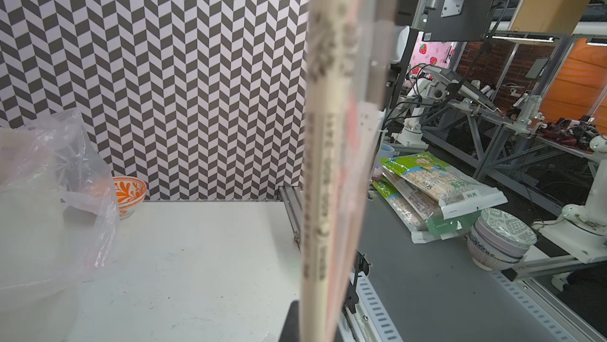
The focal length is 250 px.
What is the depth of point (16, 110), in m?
0.524
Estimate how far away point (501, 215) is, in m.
0.619
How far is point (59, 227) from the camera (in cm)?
28.6
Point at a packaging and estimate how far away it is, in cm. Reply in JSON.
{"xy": [10, 237], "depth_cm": 23.9}
